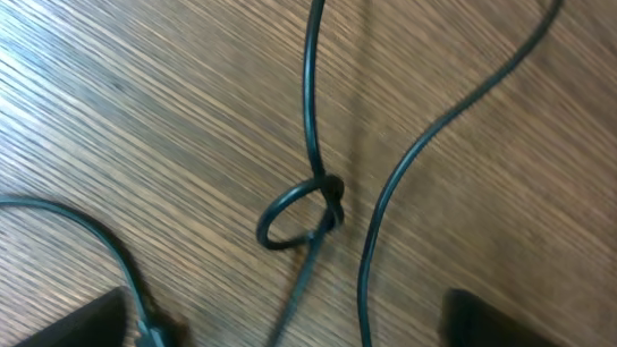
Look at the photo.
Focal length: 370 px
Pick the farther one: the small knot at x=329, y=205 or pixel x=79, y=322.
It would be the small knot at x=329, y=205.
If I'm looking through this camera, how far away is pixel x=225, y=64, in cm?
Roughly 13.4 cm.
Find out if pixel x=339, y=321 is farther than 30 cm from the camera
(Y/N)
N
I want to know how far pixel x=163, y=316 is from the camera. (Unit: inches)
Maybe 4.9 in.
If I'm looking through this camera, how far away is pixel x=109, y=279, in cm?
Estimated at 12.2 cm.
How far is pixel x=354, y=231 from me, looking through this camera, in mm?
It's 145 mm away.
